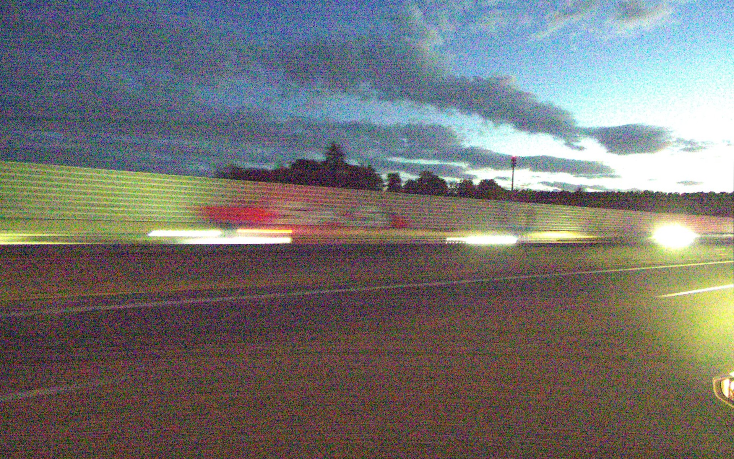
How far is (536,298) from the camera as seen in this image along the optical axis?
8229 millimetres

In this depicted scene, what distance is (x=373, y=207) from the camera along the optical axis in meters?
33.2

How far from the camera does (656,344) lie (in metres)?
5.12

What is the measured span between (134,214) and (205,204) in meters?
4.26

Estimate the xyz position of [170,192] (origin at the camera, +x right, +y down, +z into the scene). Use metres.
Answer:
(-13.30, -2.51, 25.07)

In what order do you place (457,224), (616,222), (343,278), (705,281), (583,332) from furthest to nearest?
(616,222), (457,224), (705,281), (343,278), (583,332)

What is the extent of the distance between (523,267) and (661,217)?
212 ft

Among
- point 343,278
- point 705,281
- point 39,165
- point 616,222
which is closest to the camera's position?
point 343,278

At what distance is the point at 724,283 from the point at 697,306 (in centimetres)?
527

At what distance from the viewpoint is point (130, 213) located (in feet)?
78.8

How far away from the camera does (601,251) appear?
55.3 ft

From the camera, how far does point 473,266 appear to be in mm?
12543

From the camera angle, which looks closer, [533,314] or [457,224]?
[533,314]

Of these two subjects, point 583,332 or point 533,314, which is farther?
point 533,314

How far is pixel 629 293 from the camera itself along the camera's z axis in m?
9.04

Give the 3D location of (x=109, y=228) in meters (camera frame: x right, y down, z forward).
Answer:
(-16.13, -0.23, 23.36)

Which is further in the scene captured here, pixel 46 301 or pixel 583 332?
pixel 46 301

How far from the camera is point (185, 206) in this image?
25547 millimetres

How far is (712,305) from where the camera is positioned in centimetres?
780

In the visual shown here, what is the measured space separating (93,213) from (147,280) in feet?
64.5

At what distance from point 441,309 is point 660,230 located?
72.0 m

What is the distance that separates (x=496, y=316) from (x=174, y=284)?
655cm

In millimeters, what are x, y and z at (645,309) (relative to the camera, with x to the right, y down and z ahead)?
(5376, 1442, 7353)
